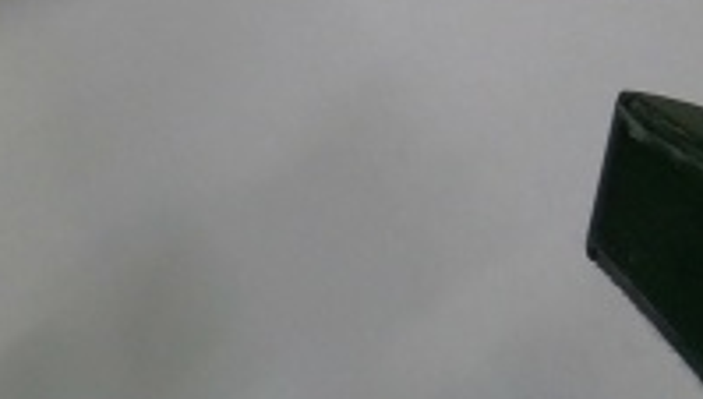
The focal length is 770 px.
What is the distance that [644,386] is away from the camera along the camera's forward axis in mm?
160

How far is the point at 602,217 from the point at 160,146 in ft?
0.297

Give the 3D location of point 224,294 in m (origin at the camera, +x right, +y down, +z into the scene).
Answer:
(-0.025, 0.018, 0.147)

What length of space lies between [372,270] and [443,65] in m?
0.054

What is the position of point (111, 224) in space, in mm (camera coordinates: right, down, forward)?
(-47, 5, 146)

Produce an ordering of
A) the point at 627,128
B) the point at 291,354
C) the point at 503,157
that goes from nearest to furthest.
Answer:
the point at 627,128 → the point at 291,354 → the point at 503,157

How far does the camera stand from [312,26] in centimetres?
17.6

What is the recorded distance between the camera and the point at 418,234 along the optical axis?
0.530 ft

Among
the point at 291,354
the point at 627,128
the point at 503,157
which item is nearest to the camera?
the point at 627,128

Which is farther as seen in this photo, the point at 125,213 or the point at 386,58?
the point at 386,58

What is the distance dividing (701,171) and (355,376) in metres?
0.081

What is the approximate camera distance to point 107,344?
5.41 inches

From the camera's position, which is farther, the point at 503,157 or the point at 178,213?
the point at 503,157

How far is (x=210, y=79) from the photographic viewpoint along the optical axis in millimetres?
164

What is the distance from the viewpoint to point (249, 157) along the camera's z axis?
6.27 inches

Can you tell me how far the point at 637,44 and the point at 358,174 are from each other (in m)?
0.080

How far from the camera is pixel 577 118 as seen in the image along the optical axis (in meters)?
0.183

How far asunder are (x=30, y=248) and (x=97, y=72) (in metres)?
0.042

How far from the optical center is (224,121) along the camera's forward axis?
16.1 centimetres

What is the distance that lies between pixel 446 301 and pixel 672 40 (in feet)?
0.305

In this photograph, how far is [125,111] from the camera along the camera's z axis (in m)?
0.156

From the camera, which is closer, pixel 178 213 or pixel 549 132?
pixel 178 213

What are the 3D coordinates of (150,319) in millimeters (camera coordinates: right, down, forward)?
(-38, 23, 141)
